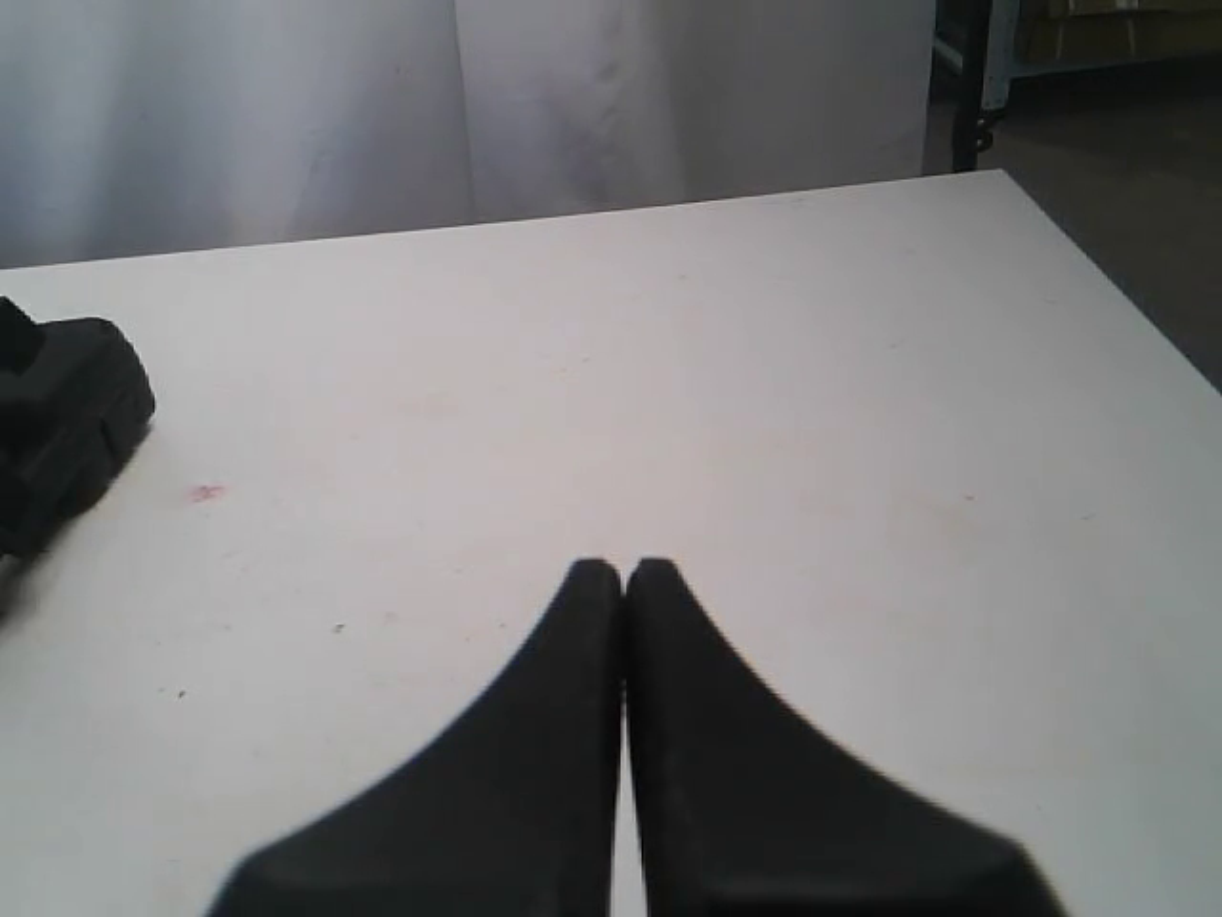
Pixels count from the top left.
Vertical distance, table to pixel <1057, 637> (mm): 0
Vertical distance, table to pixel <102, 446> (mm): 25
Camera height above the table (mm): 266
